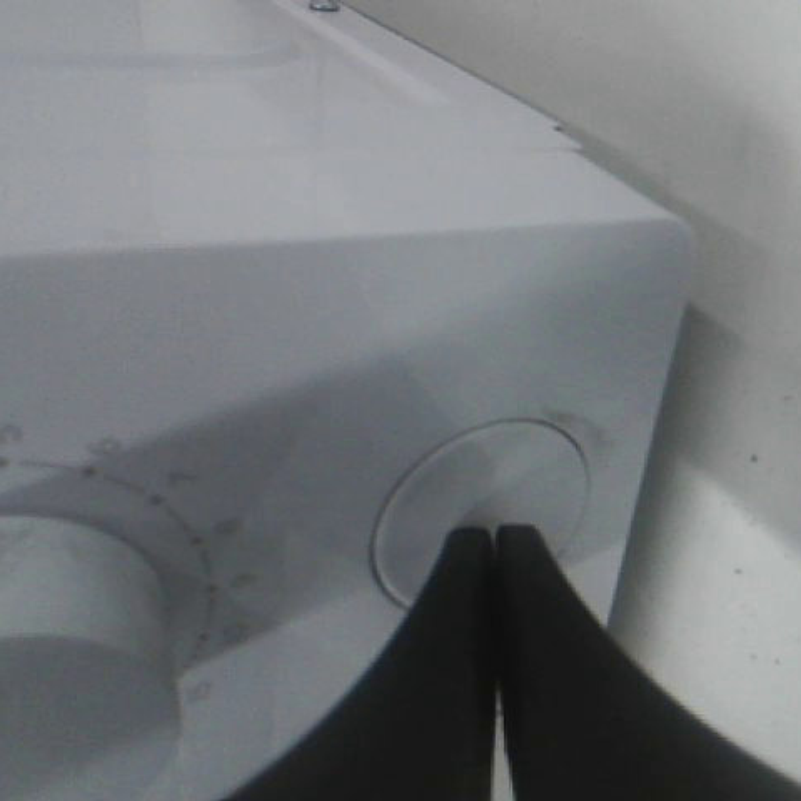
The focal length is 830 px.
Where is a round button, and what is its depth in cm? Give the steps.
Position in the image: (513, 471)
Edge pixels: (374, 539), (586, 466)
Apparent size = sqrt((586 - 374)^2 + (539 - 466)^2) = 224 px
Physical size: about 3.4 cm
Distance from the camera = focal length * physical size / apparent size = 830 * 3.4 / 224 = 12.6 cm
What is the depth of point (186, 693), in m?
0.113
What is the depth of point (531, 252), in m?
0.105
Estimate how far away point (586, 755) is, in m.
0.065
